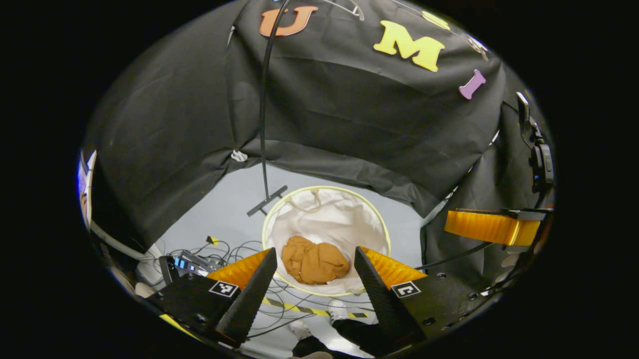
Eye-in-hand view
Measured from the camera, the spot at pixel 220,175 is 993 mm away.
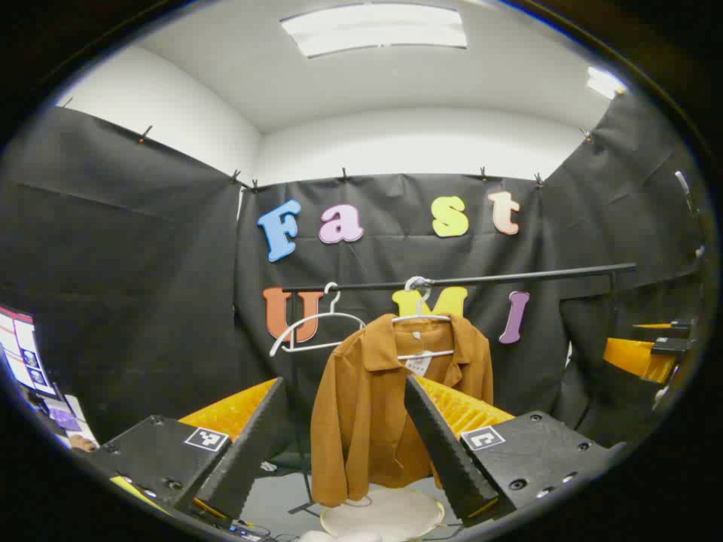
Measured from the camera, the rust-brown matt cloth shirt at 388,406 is 430 mm away.
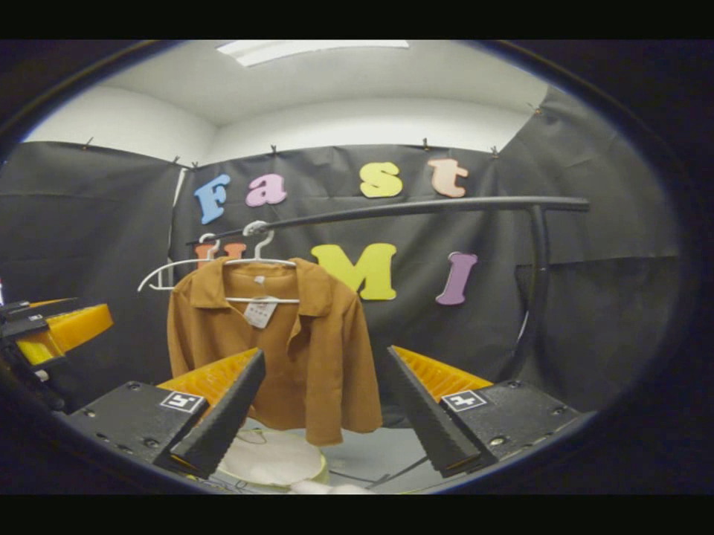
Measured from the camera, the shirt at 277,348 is 416 mm away.
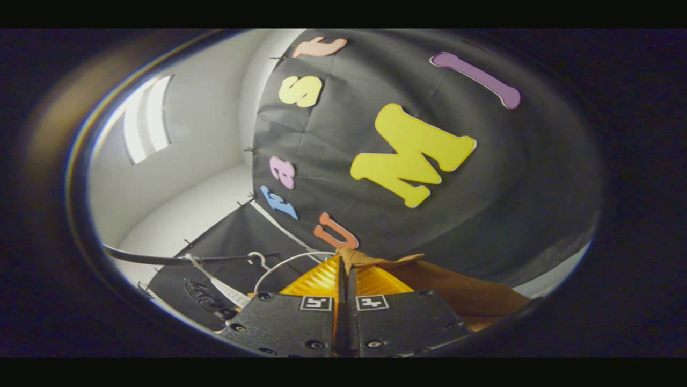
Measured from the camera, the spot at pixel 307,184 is 712 mm away.
